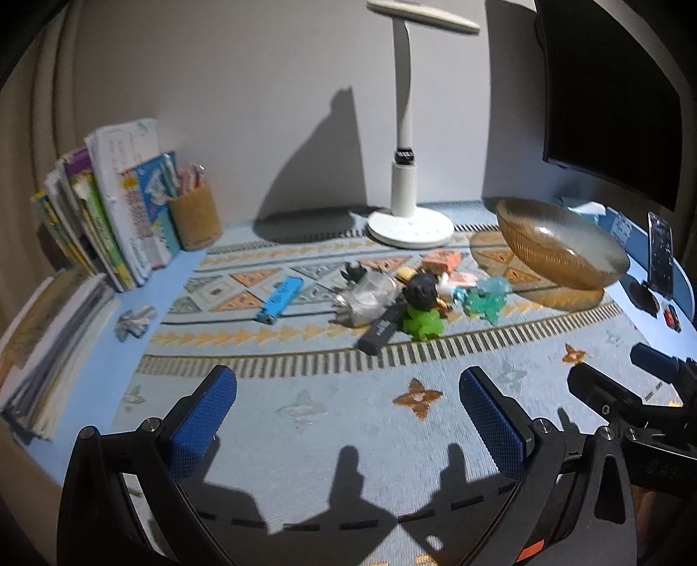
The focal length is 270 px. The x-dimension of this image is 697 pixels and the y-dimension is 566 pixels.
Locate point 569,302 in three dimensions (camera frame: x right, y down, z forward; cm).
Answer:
(32.2, 1.6, 28.6)

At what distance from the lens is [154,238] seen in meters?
0.399

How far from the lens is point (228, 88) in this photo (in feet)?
1.209

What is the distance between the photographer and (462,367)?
0.235 meters

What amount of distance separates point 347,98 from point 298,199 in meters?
0.232

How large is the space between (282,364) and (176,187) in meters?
0.417

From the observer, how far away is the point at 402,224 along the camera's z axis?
1.490ft

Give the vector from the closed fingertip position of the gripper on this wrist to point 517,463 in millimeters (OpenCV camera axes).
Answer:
(53, 18, -74)

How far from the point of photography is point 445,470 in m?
0.158

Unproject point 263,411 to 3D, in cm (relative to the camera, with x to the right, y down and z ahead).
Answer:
(-7.2, 10.6, 21.2)

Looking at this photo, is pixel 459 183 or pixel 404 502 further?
pixel 459 183

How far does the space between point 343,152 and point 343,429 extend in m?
0.471

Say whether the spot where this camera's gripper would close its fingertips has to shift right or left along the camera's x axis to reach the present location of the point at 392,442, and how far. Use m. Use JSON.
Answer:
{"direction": "right", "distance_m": 0.037}

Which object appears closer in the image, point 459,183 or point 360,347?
point 360,347

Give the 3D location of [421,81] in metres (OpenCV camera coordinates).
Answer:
(0.146, -0.401, 0.382)

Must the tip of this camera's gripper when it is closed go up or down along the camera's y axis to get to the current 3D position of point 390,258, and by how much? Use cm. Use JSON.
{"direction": "up", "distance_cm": 8.3}

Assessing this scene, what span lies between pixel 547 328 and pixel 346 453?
269 mm

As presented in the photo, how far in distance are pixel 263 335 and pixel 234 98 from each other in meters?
0.448

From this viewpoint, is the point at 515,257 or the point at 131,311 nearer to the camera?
the point at 131,311

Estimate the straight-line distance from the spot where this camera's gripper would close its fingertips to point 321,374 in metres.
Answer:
0.123

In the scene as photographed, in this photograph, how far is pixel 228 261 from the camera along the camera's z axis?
428 millimetres

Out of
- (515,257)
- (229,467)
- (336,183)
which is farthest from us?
(336,183)

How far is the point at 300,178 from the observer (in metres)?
0.500

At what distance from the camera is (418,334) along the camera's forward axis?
0.263 m

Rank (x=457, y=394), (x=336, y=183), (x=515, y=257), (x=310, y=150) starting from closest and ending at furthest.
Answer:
(x=457, y=394) < (x=515, y=257) < (x=310, y=150) < (x=336, y=183)

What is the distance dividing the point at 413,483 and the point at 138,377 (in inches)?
12.01

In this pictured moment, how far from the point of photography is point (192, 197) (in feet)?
1.390
